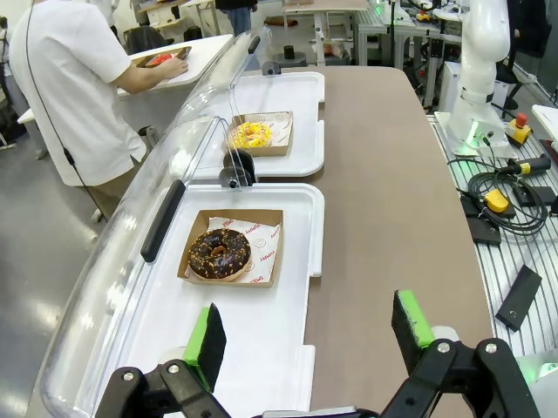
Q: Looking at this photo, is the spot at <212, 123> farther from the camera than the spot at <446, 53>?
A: No
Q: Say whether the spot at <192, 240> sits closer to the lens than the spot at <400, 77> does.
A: Yes
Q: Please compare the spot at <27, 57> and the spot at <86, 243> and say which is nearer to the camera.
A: The spot at <27, 57>
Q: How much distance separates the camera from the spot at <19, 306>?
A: 143.2 centimetres
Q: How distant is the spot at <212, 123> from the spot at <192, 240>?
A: 18.6 centimetres
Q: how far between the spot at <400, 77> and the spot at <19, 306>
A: 230.0 centimetres
